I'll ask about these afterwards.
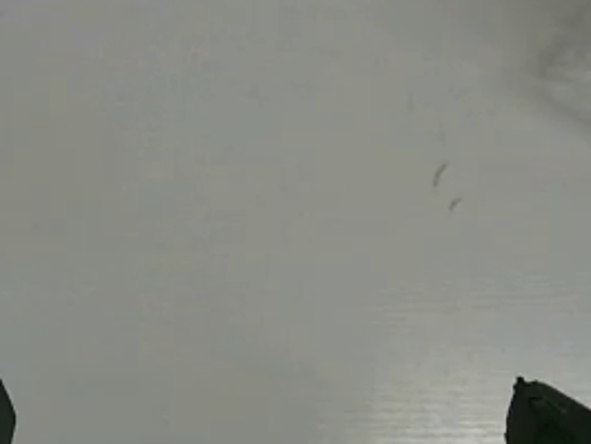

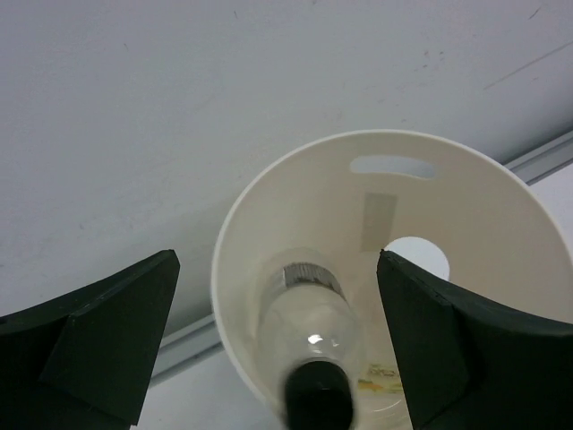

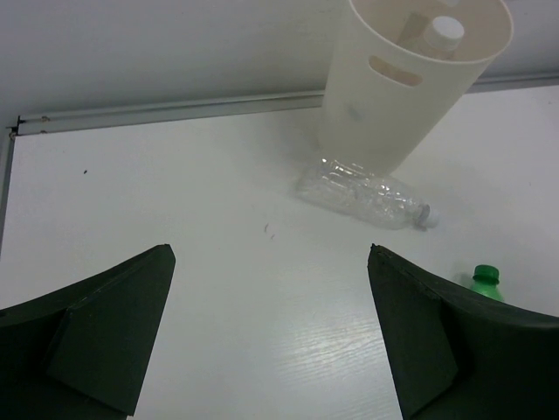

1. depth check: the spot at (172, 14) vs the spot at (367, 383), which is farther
the spot at (172, 14)
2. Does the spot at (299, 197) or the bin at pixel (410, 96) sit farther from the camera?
the spot at (299, 197)
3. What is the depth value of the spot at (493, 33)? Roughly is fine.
39 centimetres
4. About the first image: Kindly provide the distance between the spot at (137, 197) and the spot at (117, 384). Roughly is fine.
9 centimetres
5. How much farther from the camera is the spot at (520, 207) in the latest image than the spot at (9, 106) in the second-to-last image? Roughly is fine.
36 centimetres
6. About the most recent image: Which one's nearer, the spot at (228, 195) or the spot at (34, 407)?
the spot at (34, 407)
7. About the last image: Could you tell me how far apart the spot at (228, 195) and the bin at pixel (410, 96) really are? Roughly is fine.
28 centimetres
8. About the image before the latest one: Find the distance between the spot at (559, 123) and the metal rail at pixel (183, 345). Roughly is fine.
61 centimetres
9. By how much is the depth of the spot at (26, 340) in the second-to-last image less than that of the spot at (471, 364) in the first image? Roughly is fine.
35 centimetres
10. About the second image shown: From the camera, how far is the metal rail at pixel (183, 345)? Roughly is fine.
43 centimetres
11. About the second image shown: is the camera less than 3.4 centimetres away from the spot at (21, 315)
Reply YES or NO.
NO
